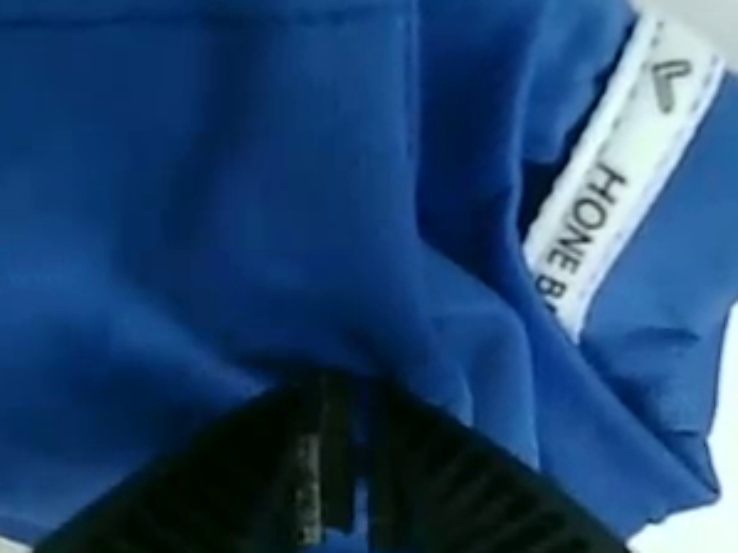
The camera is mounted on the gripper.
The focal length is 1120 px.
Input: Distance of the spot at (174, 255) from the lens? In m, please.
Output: 0.134 meters
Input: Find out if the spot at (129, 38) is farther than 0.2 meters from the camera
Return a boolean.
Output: false
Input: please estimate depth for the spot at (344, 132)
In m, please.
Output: 0.123 meters
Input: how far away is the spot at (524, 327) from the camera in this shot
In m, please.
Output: 0.132 meters
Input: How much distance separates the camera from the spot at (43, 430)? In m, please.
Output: 0.140 meters
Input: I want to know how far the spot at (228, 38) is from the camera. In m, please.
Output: 0.124 meters
